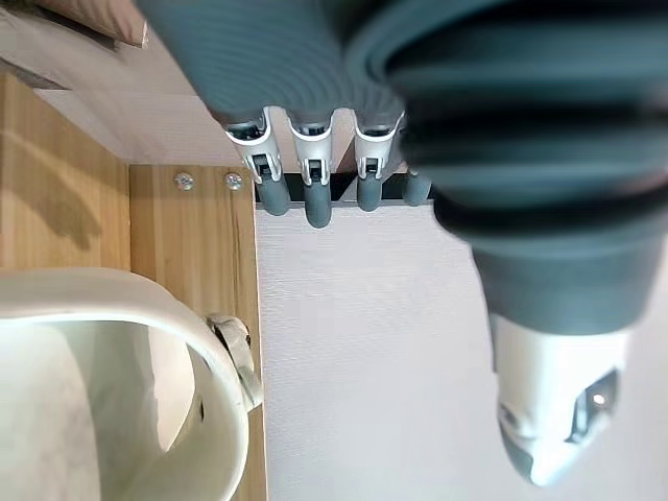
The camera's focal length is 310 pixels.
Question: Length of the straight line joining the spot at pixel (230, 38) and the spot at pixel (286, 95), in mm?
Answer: My estimate is 18 millimetres.

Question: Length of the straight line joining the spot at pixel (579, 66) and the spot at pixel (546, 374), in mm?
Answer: My estimate is 52 millimetres.

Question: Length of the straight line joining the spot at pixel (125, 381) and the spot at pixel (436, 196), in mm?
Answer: My estimate is 92 millimetres.

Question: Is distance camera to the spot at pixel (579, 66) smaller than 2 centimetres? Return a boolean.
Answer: False

